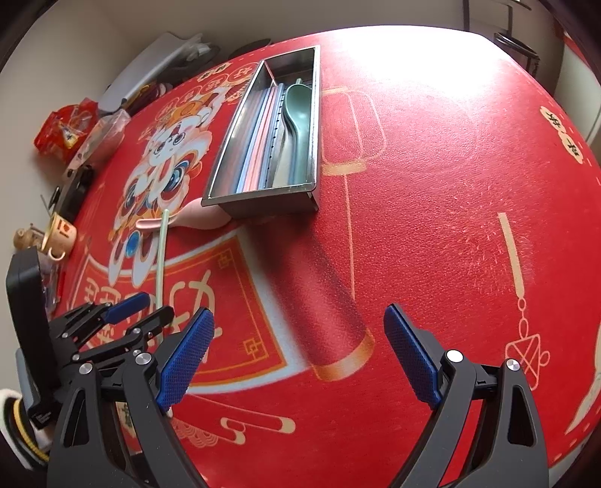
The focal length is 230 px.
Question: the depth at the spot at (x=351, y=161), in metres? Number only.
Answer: 0.195

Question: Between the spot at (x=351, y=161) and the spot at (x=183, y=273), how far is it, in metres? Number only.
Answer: 0.192

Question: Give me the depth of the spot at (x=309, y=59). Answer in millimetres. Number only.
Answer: 265

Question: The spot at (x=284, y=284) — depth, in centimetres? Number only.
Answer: 17.4

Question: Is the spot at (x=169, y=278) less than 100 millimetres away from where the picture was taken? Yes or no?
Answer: No.

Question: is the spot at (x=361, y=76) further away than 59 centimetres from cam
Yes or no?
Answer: No.

